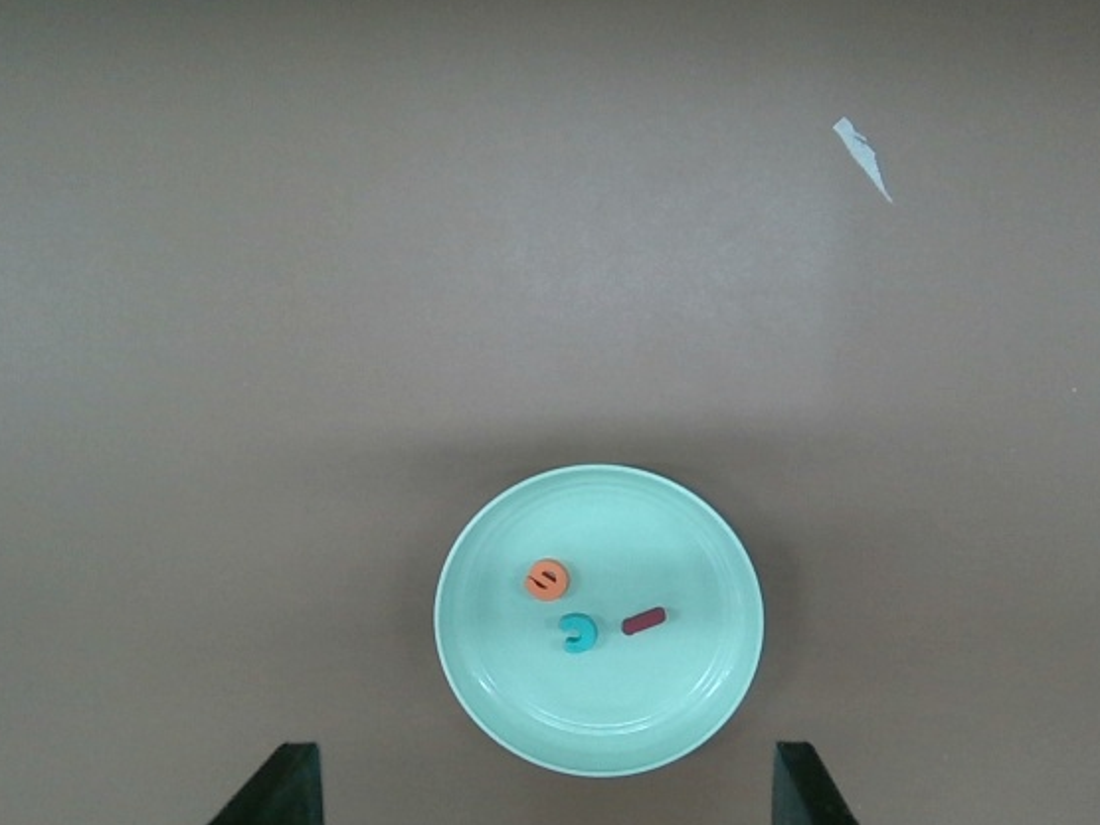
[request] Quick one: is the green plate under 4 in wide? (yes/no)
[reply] No.
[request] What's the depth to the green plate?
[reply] Approx. 19.2 in.
